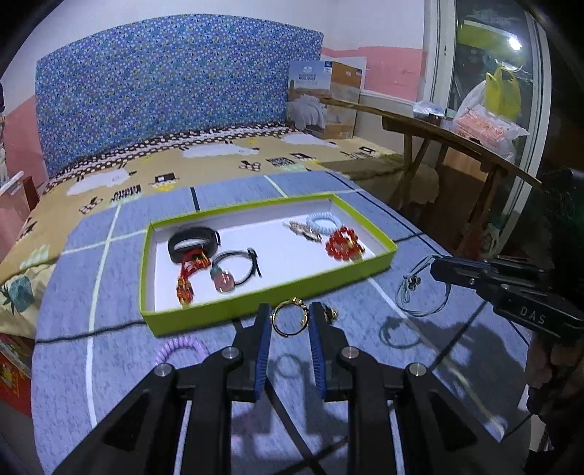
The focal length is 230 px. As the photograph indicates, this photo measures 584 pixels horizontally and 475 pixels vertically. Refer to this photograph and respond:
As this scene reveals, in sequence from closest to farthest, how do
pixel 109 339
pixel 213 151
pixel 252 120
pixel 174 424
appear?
1. pixel 174 424
2. pixel 109 339
3. pixel 213 151
4. pixel 252 120

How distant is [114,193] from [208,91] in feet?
3.082

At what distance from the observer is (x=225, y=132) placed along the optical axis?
118.8cm

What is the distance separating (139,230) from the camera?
0.291 meters

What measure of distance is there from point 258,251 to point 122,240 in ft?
0.692

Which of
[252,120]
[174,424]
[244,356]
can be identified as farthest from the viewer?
[252,120]

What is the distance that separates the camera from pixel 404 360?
0.558ft

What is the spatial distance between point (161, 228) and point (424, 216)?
4.329ft

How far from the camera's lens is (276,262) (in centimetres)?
26.1

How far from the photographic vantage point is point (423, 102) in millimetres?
678

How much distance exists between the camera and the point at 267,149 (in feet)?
3.077

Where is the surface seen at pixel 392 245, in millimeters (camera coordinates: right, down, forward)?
(128, -7, 256)

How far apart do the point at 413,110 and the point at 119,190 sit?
1.138 metres

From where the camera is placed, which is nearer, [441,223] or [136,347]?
[136,347]

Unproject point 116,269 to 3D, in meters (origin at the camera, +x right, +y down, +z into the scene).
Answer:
(-0.218, 0.023, 0.224)

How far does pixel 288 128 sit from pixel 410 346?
1.498 meters

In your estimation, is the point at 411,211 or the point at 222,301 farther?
the point at 411,211

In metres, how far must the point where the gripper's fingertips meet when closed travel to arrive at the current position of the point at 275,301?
0.076

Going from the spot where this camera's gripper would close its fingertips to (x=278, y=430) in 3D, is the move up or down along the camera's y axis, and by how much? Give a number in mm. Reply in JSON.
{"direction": "down", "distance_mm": 91}

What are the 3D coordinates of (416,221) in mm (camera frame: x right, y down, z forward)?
(710, -165, 1101)

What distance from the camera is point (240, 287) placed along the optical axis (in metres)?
0.226

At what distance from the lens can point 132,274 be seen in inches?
8.74

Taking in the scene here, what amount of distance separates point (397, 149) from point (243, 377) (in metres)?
1.466

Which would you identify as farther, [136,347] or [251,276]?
[251,276]

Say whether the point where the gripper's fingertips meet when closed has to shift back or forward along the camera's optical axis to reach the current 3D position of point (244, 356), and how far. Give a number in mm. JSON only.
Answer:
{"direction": "back", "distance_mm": 50}

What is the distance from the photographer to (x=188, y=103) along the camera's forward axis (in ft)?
3.383

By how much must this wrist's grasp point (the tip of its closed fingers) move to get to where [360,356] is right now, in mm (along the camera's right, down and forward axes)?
(28, 5, -54)
